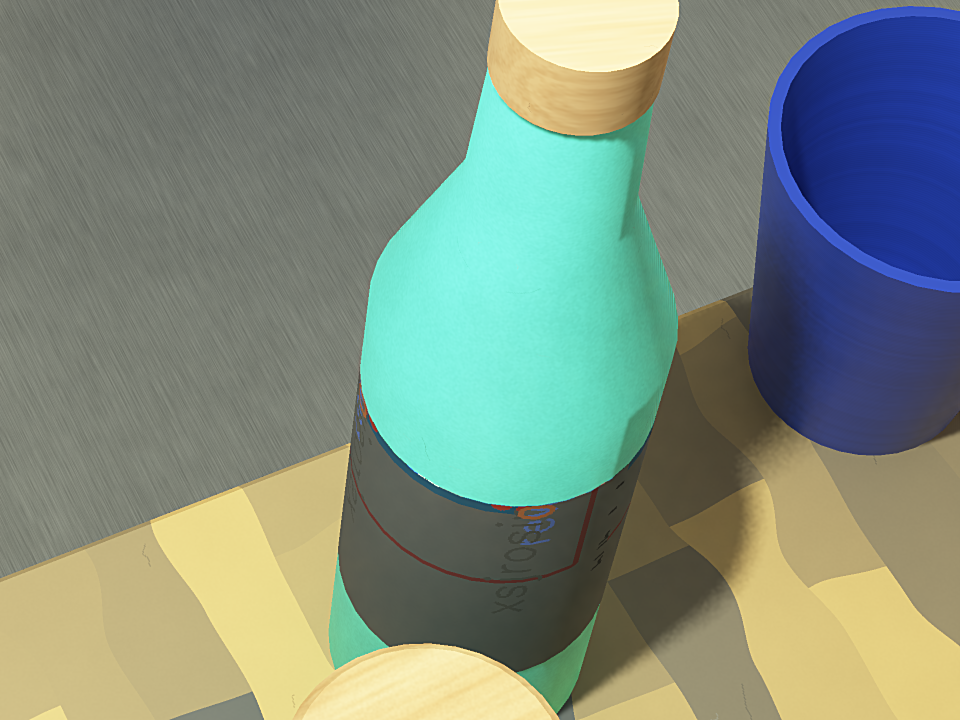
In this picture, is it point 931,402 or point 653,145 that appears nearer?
point 931,402

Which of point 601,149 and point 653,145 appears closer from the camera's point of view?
point 601,149

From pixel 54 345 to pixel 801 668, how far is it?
85.7 cm

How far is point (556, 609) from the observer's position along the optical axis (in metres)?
0.583

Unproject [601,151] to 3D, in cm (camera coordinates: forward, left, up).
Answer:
(46.9, -2.0, 3.5)

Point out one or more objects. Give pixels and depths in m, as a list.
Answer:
- cup (889,197): 0.694 m

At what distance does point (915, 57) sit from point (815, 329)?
7.1 cm

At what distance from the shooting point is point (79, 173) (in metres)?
1.515

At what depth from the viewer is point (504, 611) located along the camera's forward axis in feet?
1.888

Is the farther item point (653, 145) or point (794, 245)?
point (653, 145)

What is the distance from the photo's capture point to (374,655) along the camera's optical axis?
1.733ft

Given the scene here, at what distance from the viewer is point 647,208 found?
154.1cm

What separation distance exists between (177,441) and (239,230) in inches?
5.39

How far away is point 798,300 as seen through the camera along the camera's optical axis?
64.1 centimetres

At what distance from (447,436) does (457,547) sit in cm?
3.9

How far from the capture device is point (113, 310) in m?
1.470

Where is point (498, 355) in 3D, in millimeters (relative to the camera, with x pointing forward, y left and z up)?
(506, -3, 1)

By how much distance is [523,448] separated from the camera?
1.704 feet
